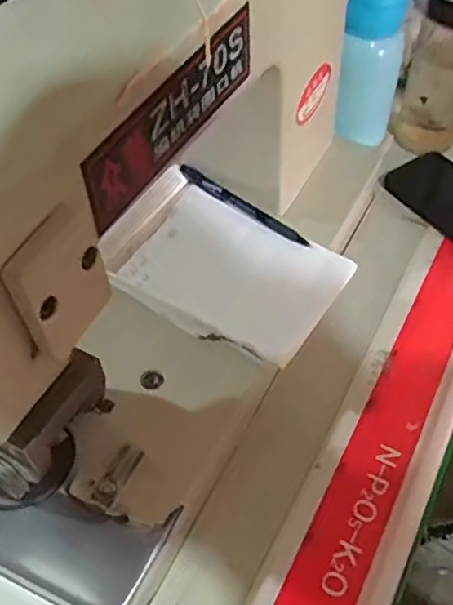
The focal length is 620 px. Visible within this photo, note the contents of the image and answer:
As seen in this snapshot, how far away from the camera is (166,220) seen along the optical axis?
563 mm

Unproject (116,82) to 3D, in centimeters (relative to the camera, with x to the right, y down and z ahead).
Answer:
(-5.0, -9.8, 30.0)

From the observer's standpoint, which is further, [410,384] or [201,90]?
[410,384]

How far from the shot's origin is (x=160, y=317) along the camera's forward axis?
0.500m

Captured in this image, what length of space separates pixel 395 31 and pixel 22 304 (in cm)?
52.1

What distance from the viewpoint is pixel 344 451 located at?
48.0 cm

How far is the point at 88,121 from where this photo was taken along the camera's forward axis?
0.292 metres

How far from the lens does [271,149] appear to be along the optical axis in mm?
520

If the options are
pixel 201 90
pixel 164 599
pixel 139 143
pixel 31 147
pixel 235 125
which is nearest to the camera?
pixel 31 147

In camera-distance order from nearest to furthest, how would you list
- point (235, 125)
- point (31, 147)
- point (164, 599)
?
point (31, 147) → point (164, 599) → point (235, 125)

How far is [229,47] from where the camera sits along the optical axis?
38.1 cm

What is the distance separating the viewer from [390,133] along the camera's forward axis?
732 mm

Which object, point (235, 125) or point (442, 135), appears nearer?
point (235, 125)

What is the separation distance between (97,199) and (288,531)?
270 millimetres

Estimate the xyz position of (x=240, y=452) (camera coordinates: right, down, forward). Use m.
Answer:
(0.010, 0.111, 0.451)

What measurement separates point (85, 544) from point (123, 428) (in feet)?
0.277

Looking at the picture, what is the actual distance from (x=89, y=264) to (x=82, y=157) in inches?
1.91

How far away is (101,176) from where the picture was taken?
314 mm

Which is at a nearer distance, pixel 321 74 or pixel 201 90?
pixel 201 90

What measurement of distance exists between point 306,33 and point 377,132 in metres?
0.179

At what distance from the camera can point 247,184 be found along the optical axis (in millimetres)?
563

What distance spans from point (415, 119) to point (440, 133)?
0.102 feet

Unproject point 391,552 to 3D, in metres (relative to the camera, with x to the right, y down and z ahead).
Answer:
(0.121, 0.183, 0.433)
